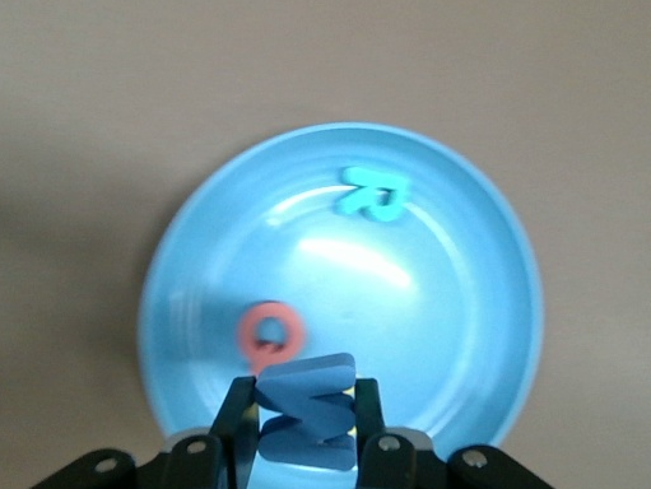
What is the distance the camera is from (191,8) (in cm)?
24.0

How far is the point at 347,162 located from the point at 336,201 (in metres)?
0.021

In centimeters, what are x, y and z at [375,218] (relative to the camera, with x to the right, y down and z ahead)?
(2.6, -1.4, 25.4)

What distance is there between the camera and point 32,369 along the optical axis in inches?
9.32

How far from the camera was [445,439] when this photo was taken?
26.2 centimetres

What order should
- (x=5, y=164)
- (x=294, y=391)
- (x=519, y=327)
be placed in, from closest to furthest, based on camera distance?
(x=294, y=391) < (x=5, y=164) < (x=519, y=327)

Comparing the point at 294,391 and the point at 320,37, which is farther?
the point at 320,37

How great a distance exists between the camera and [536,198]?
28.0cm

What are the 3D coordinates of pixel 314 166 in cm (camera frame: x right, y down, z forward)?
(-0.6, -3.9, 24.5)

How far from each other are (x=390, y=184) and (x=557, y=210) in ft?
0.352

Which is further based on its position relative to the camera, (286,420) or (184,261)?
(184,261)

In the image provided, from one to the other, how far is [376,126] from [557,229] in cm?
13.1

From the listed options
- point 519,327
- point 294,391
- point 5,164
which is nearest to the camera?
point 294,391

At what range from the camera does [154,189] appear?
9.53 inches

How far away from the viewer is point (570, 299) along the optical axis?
0.944 ft

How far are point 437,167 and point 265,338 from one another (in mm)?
123

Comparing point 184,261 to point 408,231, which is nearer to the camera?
point 184,261

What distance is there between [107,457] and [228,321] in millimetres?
135

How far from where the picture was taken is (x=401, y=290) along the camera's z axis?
0.862ft

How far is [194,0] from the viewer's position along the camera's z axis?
0.240 meters

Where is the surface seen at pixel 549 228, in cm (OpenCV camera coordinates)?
(13.1, -0.9, 28.3)

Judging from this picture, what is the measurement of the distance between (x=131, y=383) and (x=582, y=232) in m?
0.262

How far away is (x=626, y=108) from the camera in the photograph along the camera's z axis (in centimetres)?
28.8
